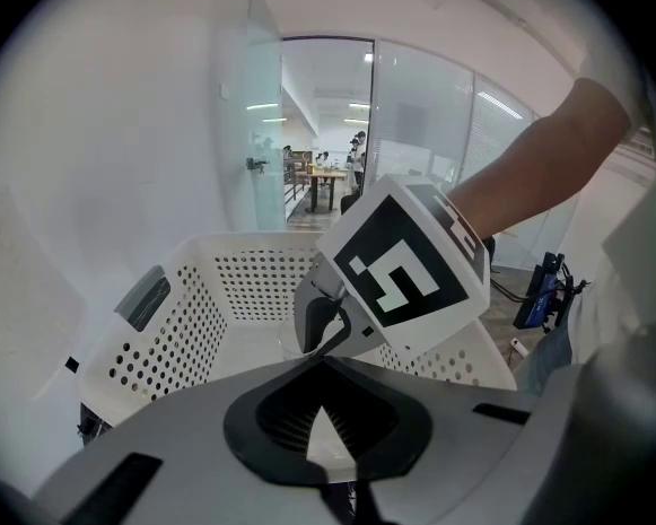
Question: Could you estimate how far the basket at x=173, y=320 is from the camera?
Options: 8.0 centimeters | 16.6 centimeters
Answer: 16.6 centimeters

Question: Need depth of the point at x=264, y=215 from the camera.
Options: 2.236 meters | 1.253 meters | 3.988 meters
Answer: 1.253 meters

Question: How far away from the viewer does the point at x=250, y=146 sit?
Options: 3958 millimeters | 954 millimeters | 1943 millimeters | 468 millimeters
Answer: 954 millimeters

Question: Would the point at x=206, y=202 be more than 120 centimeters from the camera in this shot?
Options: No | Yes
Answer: No

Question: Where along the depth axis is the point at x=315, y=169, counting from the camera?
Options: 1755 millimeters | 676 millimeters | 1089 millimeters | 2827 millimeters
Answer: 2827 millimeters

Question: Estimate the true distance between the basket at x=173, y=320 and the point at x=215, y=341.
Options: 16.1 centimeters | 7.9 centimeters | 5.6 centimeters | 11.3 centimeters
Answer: 11.3 centimeters

